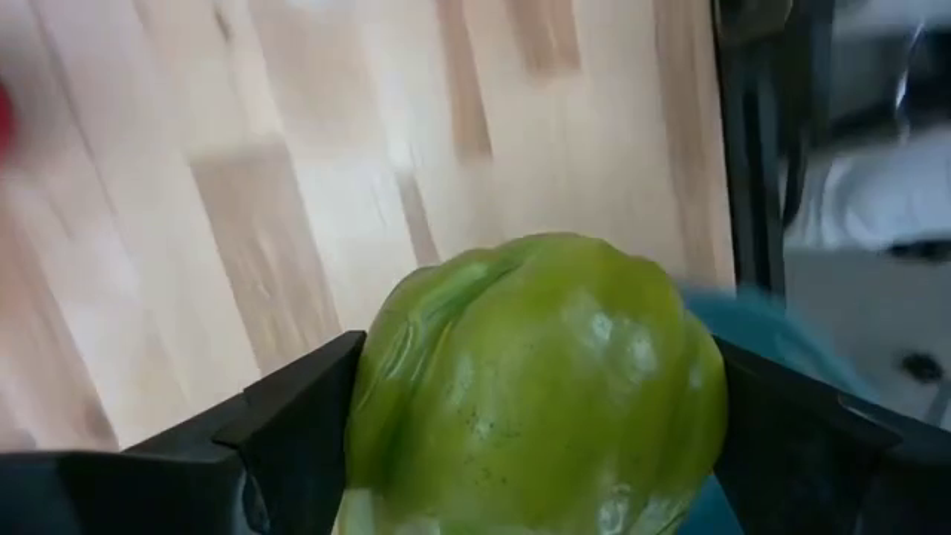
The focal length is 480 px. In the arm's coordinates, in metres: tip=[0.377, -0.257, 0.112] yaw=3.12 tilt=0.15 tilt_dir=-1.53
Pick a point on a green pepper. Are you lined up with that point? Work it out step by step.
Green pepper: pixel (537, 425)
Spot straight below the gripper: (524, 356)
Gap right in the picture ≈ -0.001 m
Gap up in the picture ≈ 0.003 m
Picture right, in the arm's axes = (cos(yaw), sin(yaw)) = (cos(3.12), sin(3.12)) = (-1.000, 0.022)
Picture up, in the arm's axes = (-sin(yaw), cos(yaw)) = (-0.022, -1.000)
Move = gap right × picture right + gap up × picture up = -0.001 × (-1.000, 0.022) + 0.003 × (-0.022, -1.000) = (0.001, -0.003) m
Goal = tip + move = (0.377, -0.257) + (0.001, -0.003) = (0.378, -0.260) m
Distance to move = √(0.001² + (-0.003)²) = 0.003 m
Lined up (within 0.02 m)? 0.003 < 0.02, so yes
